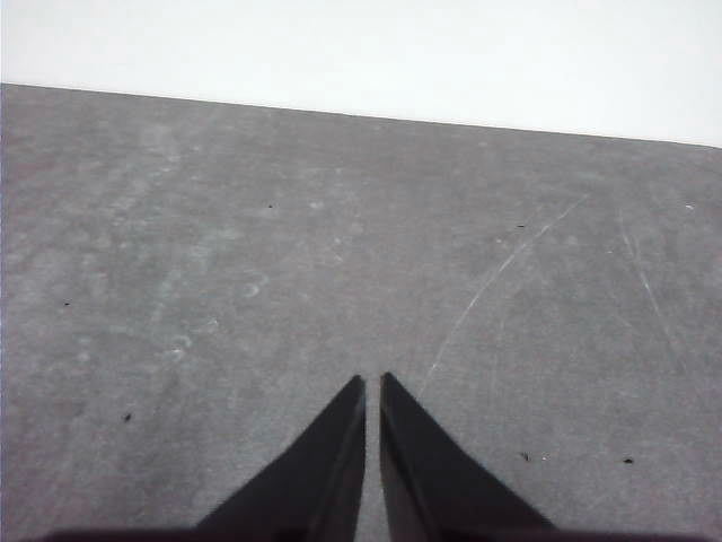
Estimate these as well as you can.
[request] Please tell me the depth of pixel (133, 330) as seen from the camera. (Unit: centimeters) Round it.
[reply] Its depth is about 30 centimeters.
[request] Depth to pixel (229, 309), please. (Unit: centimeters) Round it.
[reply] It's about 33 centimeters away.
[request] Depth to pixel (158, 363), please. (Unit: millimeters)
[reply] I'd say 284 millimeters.
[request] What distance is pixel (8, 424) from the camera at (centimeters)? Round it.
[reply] Its depth is about 24 centimeters.
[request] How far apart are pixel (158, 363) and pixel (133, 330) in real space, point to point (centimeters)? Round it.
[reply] approx 3 centimeters
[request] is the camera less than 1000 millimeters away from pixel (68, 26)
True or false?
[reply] true
